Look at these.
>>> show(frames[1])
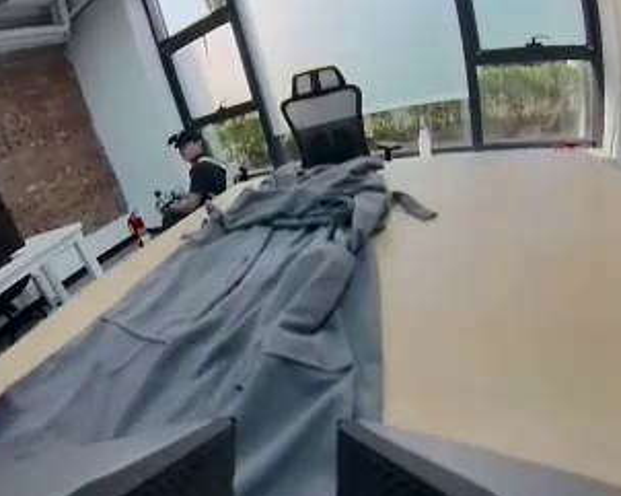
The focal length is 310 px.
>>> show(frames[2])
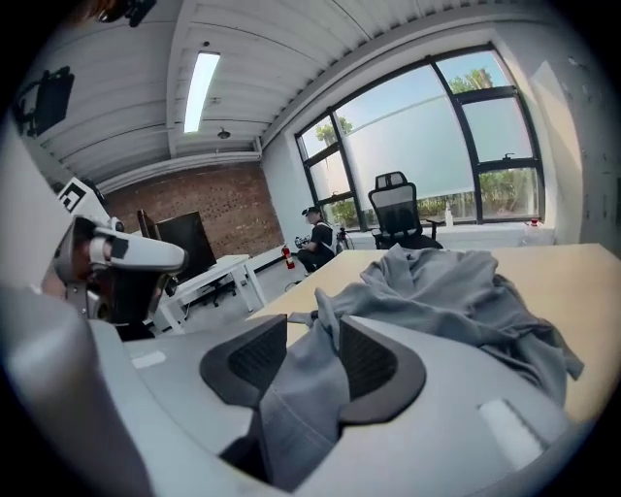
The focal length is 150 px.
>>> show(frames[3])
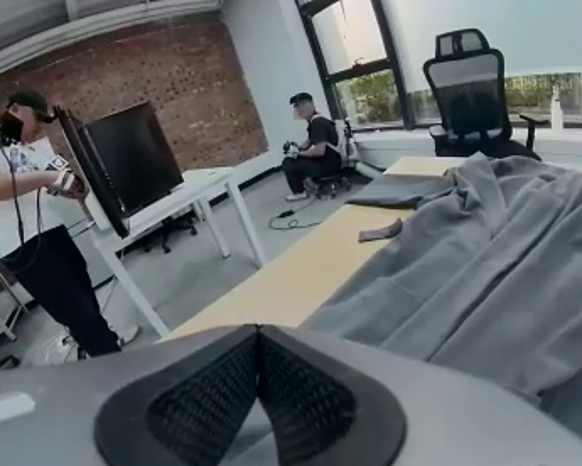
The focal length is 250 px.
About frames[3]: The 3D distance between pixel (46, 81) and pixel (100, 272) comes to 7.0 feet.
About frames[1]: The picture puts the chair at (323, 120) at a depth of 6.3 feet.
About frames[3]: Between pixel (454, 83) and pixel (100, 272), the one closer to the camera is pixel (454, 83).
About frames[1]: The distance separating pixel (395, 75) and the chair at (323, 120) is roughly 2.5 feet.
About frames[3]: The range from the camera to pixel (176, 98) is 8.5 feet.
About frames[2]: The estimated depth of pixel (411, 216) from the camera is 4.4 feet.
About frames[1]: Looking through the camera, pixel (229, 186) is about 7.0 feet away.
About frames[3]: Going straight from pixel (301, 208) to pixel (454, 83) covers 5.2 feet.
